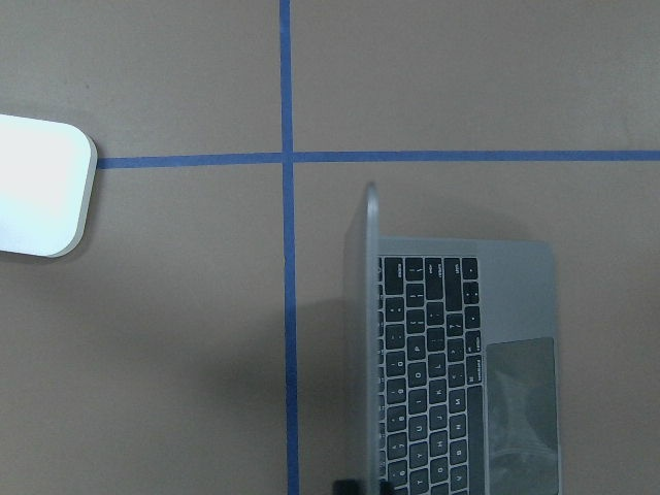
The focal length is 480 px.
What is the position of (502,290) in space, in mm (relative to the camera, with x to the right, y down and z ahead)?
(155, 37, 430)

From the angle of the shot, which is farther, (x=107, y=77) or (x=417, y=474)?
(x=107, y=77)

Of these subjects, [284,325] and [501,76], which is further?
[501,76]

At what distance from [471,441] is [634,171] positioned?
0.959 ft

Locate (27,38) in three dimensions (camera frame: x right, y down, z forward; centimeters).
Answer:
(-28.5, -19.9, 44.8)

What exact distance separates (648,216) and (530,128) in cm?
13.6

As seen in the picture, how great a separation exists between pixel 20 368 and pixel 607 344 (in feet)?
1.72

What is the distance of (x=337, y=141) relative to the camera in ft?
1.46

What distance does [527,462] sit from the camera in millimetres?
412

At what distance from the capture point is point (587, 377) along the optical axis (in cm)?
42.8

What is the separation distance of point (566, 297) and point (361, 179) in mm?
215

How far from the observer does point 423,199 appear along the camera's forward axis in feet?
1.45

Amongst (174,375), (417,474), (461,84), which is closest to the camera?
(417,474)

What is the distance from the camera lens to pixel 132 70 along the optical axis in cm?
44.7

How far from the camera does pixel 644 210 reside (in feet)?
1.46

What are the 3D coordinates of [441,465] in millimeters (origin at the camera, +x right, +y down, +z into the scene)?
(93, 179, 397)

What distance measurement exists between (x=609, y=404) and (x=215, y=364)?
0.35 meters

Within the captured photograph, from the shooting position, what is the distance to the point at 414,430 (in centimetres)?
39.4

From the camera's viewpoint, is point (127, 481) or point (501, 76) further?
point (501, 76)

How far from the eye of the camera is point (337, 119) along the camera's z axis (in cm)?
44.7

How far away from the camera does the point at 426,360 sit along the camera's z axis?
0.41m

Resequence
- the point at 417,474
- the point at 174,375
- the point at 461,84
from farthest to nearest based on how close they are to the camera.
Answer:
1. the point at 461,84
2. the point at 174,375
3. the point at 417,474

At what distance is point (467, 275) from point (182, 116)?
0.30 meters
